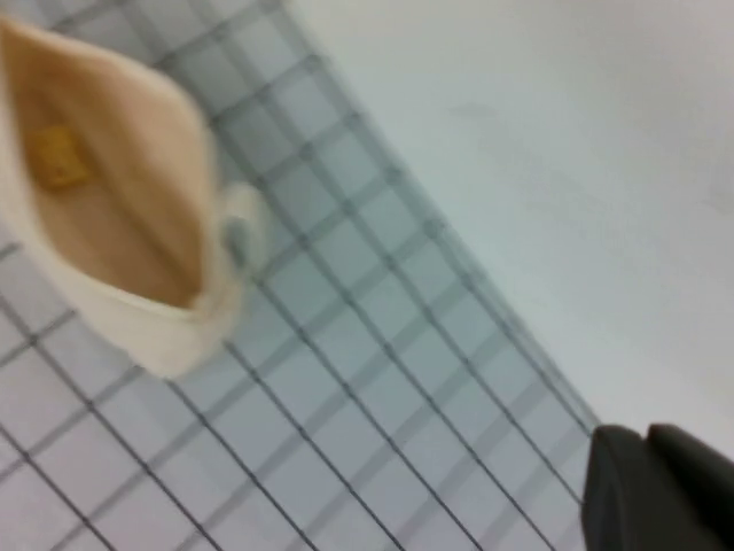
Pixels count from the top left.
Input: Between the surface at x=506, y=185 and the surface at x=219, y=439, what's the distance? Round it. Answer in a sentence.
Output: The Euclidean distance from the surface at x=506, y=185 to the surface at x=219, y=439 measures 24 cm.
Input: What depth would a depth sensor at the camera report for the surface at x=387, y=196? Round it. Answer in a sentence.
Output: From the viewpoint of this photo, the surface at x=387, y=196 is 50 cm away.
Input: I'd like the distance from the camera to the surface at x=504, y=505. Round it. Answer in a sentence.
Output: In this image, the depth of the surface at x=504, y=505 is roughly 50 cm.
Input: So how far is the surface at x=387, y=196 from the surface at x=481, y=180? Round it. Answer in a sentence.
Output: Taking depth into account, the surface at x=387, y=196 and the surface at x=481, y=180 are 7 cm apart.
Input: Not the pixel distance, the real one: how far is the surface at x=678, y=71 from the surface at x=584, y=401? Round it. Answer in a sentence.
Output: The actual distance between the surface at x=678, y=71 and the surface at x=584, y=401 is close to 28 cm.
